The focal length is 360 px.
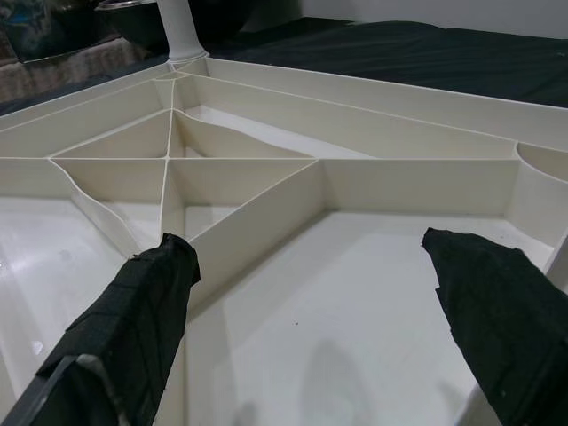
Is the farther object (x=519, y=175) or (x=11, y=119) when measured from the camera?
(x=11, y=119)

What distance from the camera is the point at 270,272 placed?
0.621 feet

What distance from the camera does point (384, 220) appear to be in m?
0.211

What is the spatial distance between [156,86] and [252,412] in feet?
1.171

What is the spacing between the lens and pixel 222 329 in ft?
0.540

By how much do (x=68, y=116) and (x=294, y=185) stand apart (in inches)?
10.48

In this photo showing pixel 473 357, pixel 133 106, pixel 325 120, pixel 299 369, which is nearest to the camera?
pixel 473 357

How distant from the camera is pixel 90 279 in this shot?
0.658ft

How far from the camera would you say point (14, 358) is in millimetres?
159

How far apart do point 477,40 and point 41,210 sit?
51.7cm

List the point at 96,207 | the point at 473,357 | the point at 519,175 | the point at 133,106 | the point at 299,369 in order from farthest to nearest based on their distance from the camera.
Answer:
the point at 133,106
the point at 96,207
the point at 519,175
the point at 299,369
the point at 473,357

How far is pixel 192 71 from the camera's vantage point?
0.410 meters

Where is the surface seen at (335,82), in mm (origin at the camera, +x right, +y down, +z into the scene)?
(41, -110, 307)

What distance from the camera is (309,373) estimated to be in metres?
0.142

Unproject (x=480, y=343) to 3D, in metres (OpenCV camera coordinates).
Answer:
(0.041, 0.028, 0.077)

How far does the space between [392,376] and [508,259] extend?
0.081 metres

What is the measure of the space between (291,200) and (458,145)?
0.106 meters

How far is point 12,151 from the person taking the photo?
317mm

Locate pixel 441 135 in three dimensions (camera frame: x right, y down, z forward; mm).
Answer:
(95, -47, 221)

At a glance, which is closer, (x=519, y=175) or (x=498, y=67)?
(x=519, y=175)

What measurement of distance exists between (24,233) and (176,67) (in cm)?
25.8

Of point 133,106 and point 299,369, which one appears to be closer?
point 299,369

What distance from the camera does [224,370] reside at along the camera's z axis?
0.484ft
